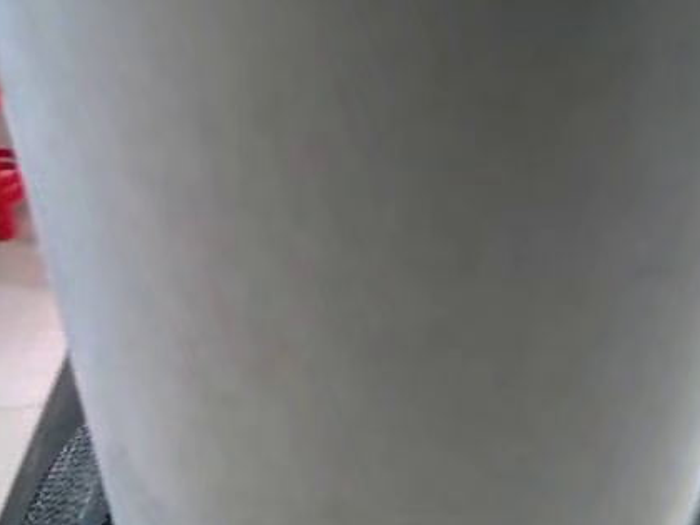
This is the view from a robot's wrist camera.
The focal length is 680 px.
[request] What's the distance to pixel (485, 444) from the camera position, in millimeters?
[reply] Around 51 mm
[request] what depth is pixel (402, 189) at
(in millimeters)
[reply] Around 43 mm
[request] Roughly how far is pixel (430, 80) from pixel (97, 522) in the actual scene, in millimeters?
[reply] Around 51 mm
